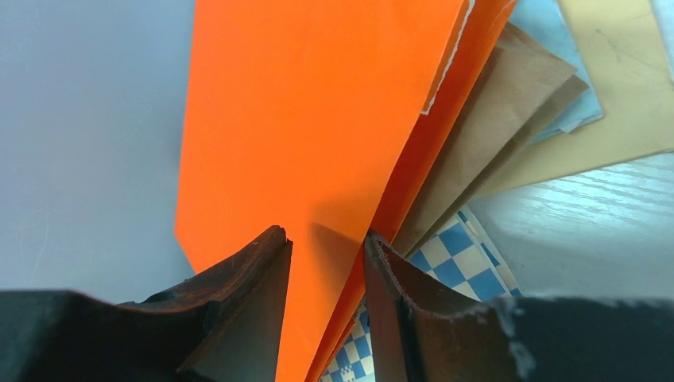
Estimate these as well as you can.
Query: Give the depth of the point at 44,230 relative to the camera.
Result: 0.338 m.
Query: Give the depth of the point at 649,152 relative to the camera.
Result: 0.126 m.
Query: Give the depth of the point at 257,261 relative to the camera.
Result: 0.101 m.
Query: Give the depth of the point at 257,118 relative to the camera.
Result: 0.193 m.
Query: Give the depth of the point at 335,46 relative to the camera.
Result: 0.138 m.
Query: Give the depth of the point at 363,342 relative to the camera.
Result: 0.208 m.
